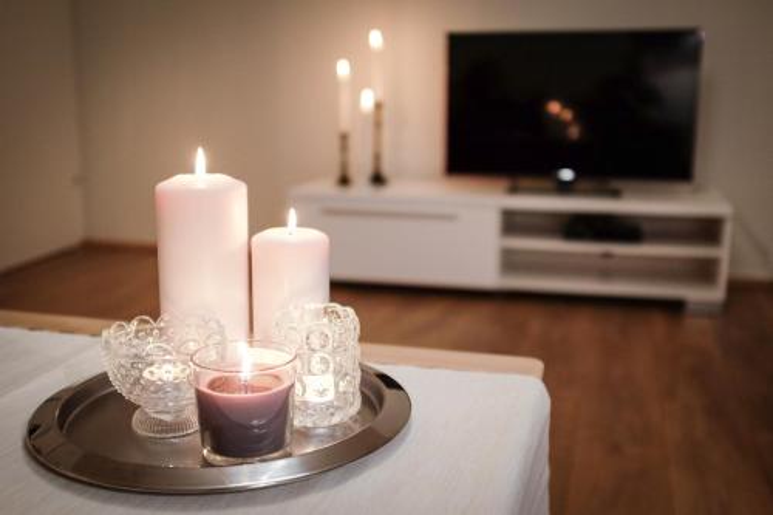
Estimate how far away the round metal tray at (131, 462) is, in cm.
85.5
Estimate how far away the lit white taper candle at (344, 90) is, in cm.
424.6
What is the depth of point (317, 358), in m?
0.92
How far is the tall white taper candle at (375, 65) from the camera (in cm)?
421.5
